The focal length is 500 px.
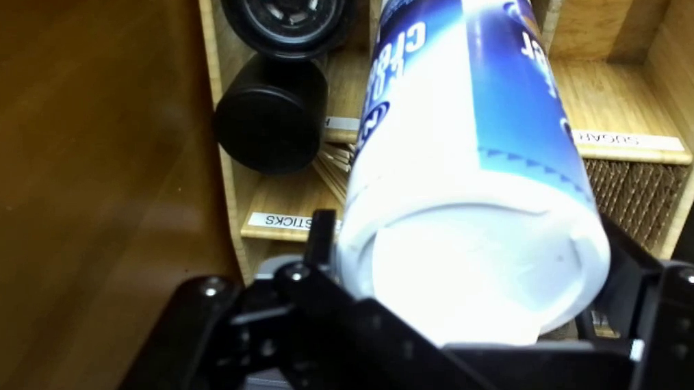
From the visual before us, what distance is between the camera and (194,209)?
0.33m

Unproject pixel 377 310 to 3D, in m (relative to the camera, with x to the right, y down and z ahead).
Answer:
(0.006, 0.022, 0.097)

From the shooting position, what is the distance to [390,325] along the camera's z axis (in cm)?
9.3

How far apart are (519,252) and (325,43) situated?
0.14 metres

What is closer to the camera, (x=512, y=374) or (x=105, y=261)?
(x=512, y=374)

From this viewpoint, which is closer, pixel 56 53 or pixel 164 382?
pixel 164 382

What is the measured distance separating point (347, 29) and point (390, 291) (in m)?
0.14

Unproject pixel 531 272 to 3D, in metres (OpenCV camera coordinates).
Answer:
(0.051, 0.021, 0.137)

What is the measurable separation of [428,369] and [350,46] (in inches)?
13.22

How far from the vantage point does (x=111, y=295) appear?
0.786ft

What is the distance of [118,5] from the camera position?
22.1 cm

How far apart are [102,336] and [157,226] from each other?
0.211ft

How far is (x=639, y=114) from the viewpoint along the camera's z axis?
32.1 cm

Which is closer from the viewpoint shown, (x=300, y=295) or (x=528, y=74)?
(x=300, y=295)

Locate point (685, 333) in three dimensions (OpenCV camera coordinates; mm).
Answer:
(62, 25, 90)

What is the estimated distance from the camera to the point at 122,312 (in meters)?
0.25

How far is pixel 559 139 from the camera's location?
14.1 centimetres

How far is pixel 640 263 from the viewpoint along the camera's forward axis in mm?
128

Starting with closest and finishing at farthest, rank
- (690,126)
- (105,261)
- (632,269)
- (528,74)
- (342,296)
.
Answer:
(342,296) < (632,269) < (528,74) < (105,261) < (690,126)

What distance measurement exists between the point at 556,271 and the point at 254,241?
27.3cm

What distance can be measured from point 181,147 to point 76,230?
100 millimetres

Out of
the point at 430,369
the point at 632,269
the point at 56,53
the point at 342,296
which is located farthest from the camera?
the point at 56,53

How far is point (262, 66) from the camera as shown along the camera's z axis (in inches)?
10.52
